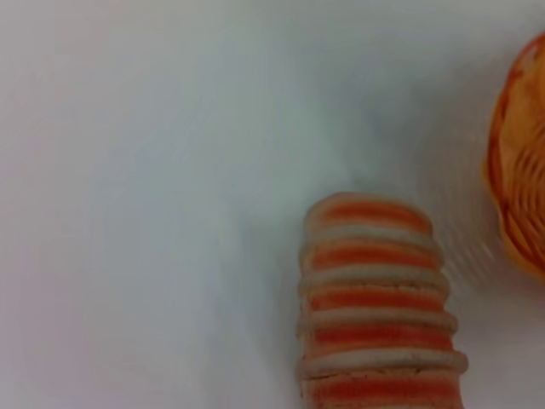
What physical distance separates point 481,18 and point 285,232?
17.4 cm

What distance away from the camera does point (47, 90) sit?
25.7 centimetres

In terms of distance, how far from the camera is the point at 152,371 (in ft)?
0.70

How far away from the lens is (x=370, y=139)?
26.5 centimetres

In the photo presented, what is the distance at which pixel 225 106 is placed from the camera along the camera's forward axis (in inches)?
10.38

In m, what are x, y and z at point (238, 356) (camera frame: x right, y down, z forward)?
(-0.012, 0.063, 0.220)

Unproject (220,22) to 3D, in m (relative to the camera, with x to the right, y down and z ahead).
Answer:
(-0.025, -0.100, 0.282)

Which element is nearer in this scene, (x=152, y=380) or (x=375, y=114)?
(x=152, y=380)

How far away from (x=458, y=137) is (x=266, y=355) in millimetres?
148

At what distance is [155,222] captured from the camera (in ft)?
0.78

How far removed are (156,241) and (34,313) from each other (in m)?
0.06

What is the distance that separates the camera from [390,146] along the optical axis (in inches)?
10.39

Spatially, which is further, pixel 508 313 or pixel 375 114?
pixel 375 114

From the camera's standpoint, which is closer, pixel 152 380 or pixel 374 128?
pixel 152 380

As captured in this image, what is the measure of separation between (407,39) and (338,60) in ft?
0.14

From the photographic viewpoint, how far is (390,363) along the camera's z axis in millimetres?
189

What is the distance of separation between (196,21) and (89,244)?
13.3cm

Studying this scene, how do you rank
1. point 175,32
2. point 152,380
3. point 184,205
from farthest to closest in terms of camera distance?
1. point 175,32
2. point 184,205
3. point 152,380

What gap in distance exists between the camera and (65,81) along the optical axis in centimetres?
26.0

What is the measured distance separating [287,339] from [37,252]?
0.12m

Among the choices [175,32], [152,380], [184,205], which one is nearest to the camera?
[152,380]

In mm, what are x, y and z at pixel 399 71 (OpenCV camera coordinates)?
(71, -73, 281)

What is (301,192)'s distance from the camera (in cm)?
25.0
